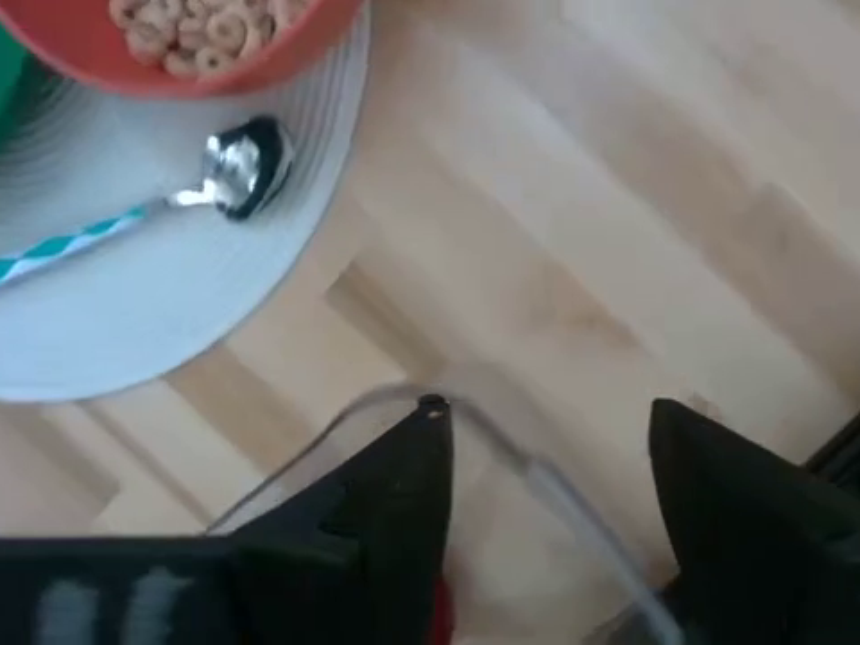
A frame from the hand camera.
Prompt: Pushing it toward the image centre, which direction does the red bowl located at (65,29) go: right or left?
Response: right

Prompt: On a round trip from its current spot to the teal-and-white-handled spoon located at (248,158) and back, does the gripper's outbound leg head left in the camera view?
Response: yes

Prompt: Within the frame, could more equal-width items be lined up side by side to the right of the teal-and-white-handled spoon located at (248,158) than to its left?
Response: yes

